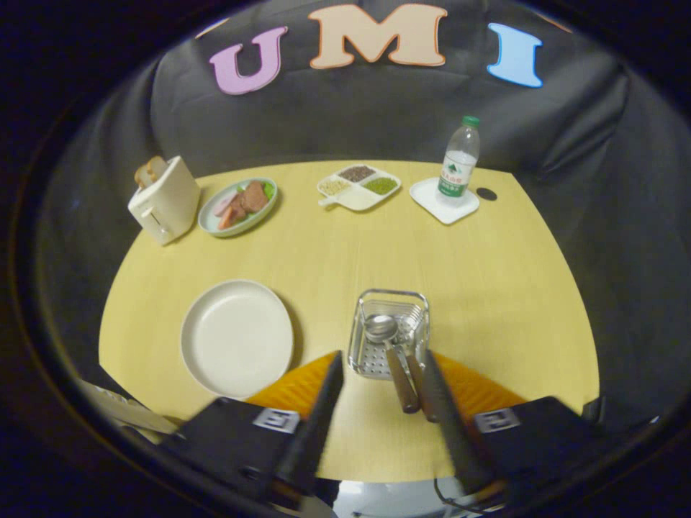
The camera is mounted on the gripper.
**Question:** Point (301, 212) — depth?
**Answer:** Approx. 523 mm

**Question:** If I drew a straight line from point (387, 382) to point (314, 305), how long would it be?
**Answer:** Approx. 176 mm

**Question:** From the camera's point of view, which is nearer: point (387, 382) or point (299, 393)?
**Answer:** Point (299, 393)

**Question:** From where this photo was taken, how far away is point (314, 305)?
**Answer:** Approx. 373 mm

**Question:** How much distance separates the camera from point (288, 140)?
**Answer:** Approx. 687 mm

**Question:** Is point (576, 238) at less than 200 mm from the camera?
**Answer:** No

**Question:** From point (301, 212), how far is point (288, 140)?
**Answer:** Approx. 385 mm

